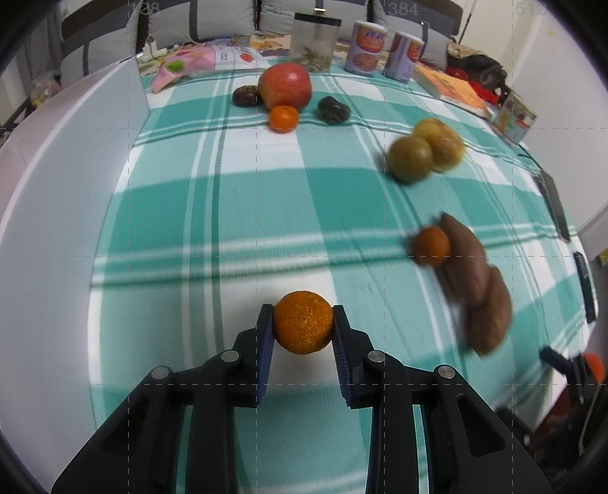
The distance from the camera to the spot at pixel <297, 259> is 164 mm.
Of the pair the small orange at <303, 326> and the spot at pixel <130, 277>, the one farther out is the spot at pixel <130, 277>.
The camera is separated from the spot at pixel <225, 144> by 214 mm.
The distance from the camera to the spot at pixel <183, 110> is 246 mm.
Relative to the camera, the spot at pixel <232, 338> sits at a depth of 135 mm.
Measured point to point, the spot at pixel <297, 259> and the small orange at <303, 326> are 69 mm apart.
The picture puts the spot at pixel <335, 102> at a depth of 229 mm.
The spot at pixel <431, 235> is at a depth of 155 mm.
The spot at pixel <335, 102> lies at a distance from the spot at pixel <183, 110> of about 199 mm.
